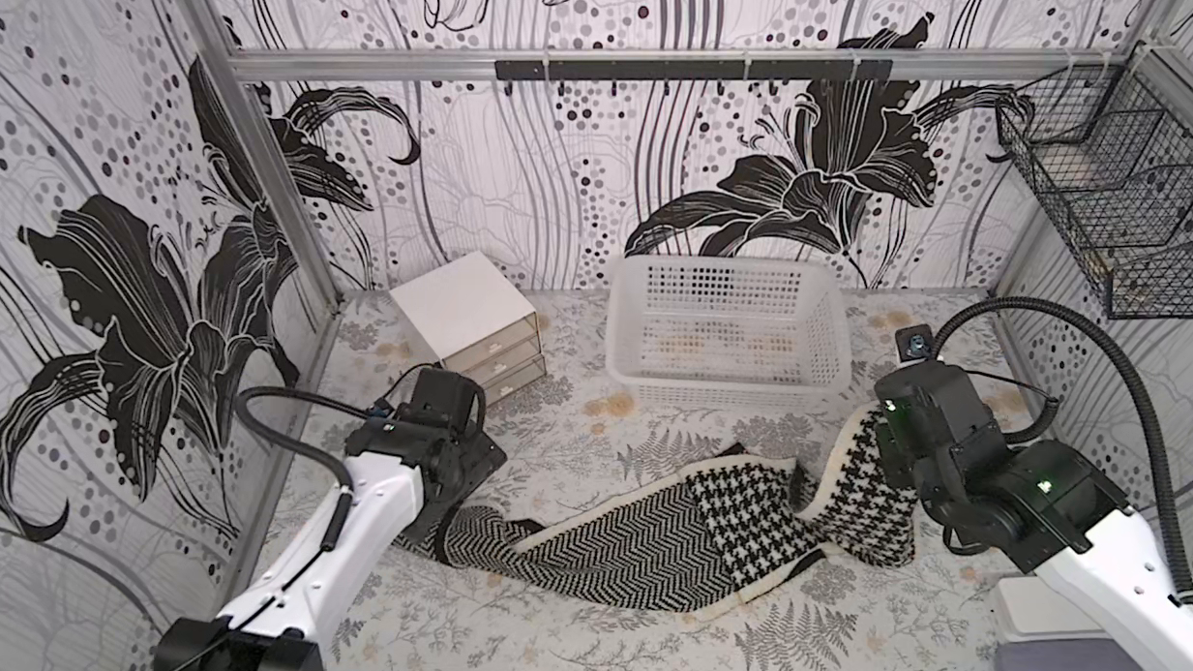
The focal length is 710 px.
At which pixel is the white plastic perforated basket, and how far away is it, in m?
(687, 332), 1.172 m
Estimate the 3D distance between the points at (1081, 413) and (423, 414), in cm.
96.7
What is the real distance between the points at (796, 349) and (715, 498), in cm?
32.5
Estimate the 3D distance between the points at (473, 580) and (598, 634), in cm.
17.8
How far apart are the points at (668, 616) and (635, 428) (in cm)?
28.7
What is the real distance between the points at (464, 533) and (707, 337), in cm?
49.9
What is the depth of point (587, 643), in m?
0.863
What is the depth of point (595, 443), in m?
1.046
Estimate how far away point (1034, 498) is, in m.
0.474
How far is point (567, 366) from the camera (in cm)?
114.2
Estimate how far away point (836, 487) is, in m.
0.766
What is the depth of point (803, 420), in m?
1.067
